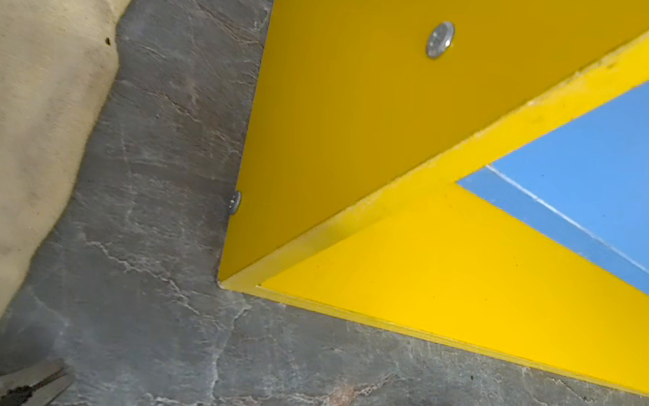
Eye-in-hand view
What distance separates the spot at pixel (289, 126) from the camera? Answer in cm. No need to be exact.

22

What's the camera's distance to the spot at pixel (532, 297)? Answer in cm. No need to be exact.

34

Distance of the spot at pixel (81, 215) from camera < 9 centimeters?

no

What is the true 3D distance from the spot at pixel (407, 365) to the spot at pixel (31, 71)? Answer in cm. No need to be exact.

20

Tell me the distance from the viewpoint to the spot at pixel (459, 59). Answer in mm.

132

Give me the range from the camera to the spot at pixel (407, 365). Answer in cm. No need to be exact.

27

